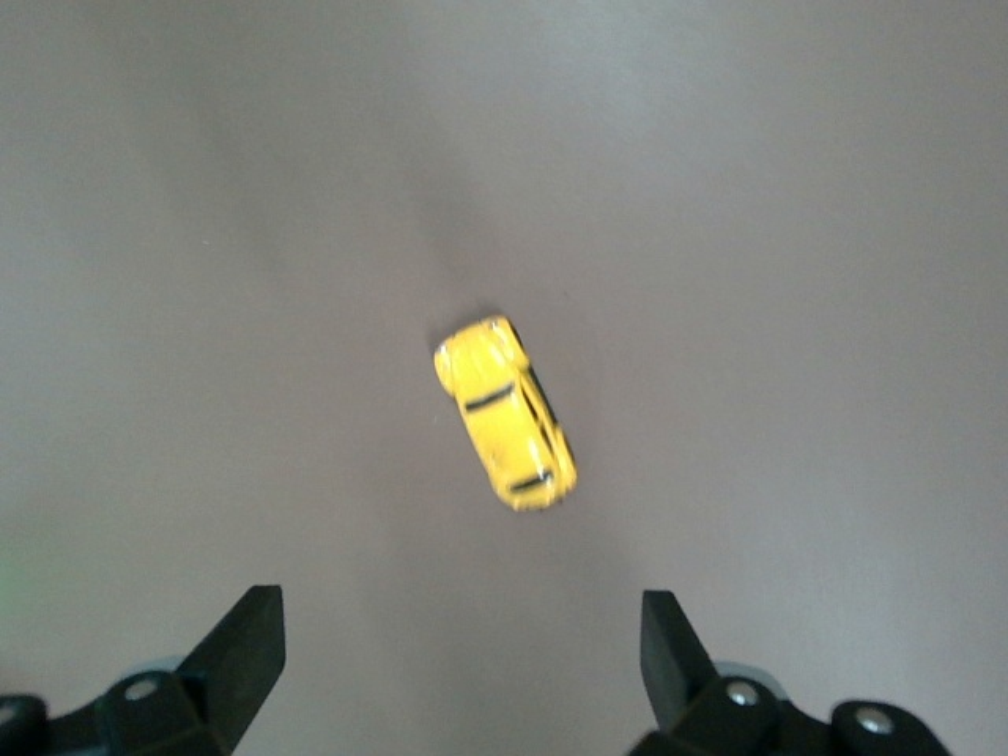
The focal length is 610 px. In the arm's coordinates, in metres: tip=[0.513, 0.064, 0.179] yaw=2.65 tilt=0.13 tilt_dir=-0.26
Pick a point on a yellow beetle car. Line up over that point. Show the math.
Yellow beetle car: at (481, 363)
Where the gripper would land: (520, 457)
Gap right in the picture: about -0.020 m
Gap up in the picture: about 0.047 m
Picture right, in the arm's axes = (cos(yaw), sin(yaw)) = (cos(2.65), sin(2.65)) = (-0.882, 0.472)
Picture up, in the arm's axes = (-sin(yaw), cos(yaw)) = (-0.472, -0.882)
Move = gap right * picture right + gap up * picture up = -0.020 * (-0.882, 0.472) + 0.047 * (-0.472, -0.882) = (-0.005, -0.051) m
Goal = tip + move = (0.513, 0.064) + (-0.005, -0.051) = (0.508, 0.013) m
Distance to move = sqrt((-0.005)^2 + (-0.051)^2) = 0.051 m
Lined up to begin with (within 0.02 m)? 0.051 >= 0.02, so no
